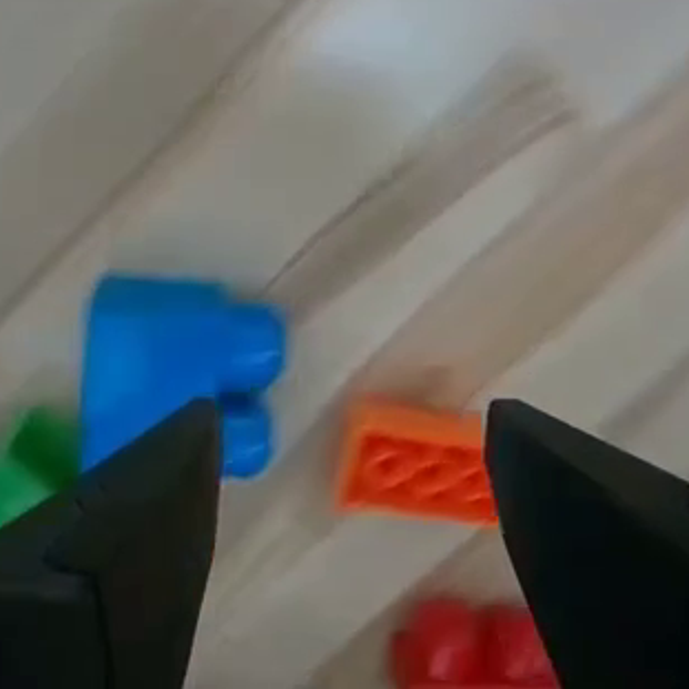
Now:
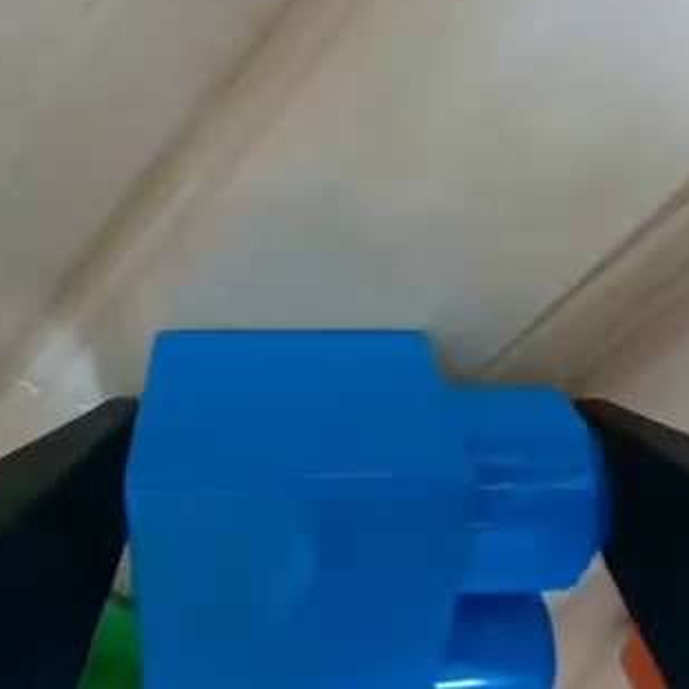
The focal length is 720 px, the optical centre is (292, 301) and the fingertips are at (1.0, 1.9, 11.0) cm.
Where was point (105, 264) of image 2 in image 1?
[72, 248]
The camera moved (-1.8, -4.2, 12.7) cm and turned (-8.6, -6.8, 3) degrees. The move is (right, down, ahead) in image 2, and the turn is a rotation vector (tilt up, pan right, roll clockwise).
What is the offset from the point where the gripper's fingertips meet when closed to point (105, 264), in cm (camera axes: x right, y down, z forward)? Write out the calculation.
Same point in image 1: (72, 248)
Lens distortion: small
With the camera's turn undone = (72, 248) rotated by (8.6, 6.8, -3) degrees = (154, 150)
Disparity in y = 150 − 264 = -114 px
Pixels from centre = 150 − 301 = -151 px
Depth = (focal length × move down − pixels from centre × move ahead) / disparity = (720 × (-4.2) − (-151) × 12.7) / (-114) = (-3024 − (-1917.7)) / (-114) = -1106.3 / (-114) = 9.7 cm
Right of the camera = (x − centre x) × depth / focal length = (105 − 292) × 9.7 / 720 = -2.5 cm
Down from the camera = (y − centre y) × depth / focal length = (264 − 301) × 9.7 / 720 = -0.5 cm
Offset = (right, down, depth) − fingertips = (-2.5, -0.5, 9.7) − (1.0, 1.9, 11.0) = (-3.5, -2.4, -1.3) cm
Between the fingers? no
